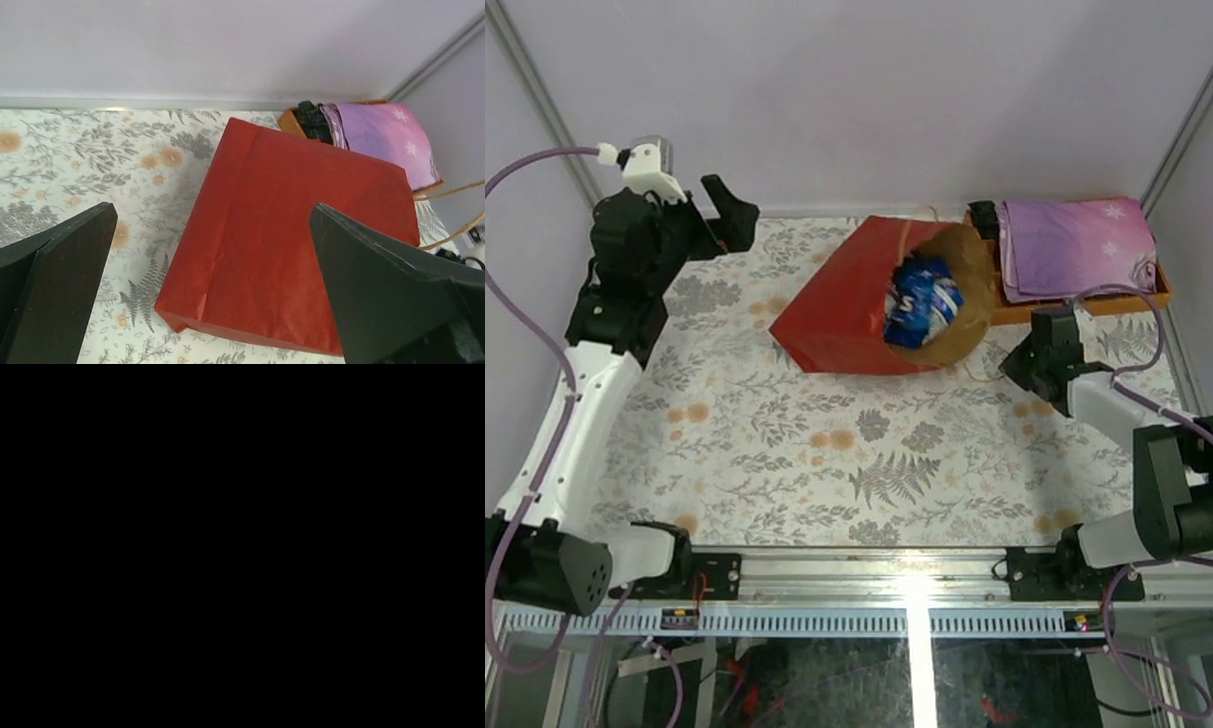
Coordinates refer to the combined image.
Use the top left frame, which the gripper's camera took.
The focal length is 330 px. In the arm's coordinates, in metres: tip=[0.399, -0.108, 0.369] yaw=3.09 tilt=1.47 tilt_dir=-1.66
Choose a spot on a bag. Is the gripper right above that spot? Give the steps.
Bag: pixel (284, 230)
Spot straight below the gripper: (116, 322)
Error right in the picture ~ 0.153 m
Error up in the picture ~ 0.081 m
Picture right, in the arm's axes = (cos(yaw), sin(yaw)) = (cos(3.09), sin(3.09)) = (-0.999, 0.052)
Picture up, in the arm's axes = (-sin(yaw), cos(yaw)) = (-0.052, -0.999)
Move = error right * picture right + error up * picture up = 0.153 * (-0.999, 0.052) + 0.081 * (-0.052, -0.999) = (-0.157, -0.073) m
New position = tip + move = (0.399, -0.108) + (-0.157, -0.073) = (0.242, -0.181) m
Length of the move = sqrt((-0.157)**2 + (-0.073)**2) = 0.173 m
Lined up (within 0.02 m)? 0.173 >= 0.02, so no
